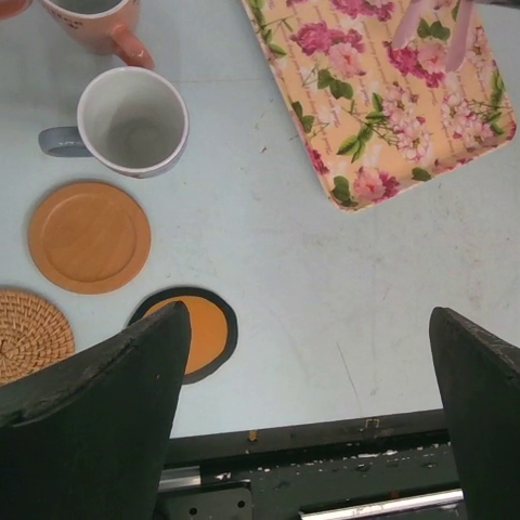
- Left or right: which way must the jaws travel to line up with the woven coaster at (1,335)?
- Left.
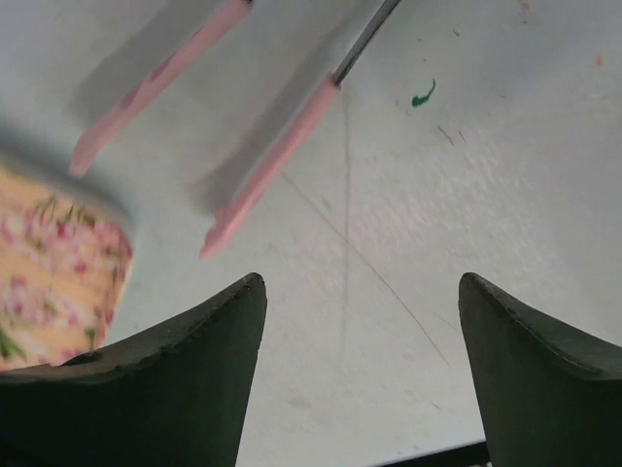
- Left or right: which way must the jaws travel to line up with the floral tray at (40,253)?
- Left.
